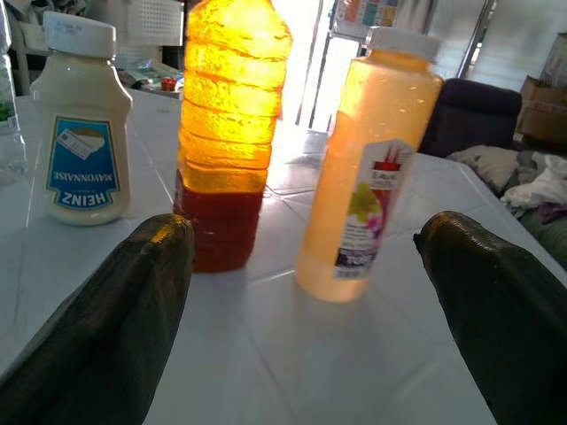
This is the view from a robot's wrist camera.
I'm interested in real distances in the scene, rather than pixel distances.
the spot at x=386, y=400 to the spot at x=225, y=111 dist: 182 mm
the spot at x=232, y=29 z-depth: 199 mm
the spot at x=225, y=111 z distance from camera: 214 mm
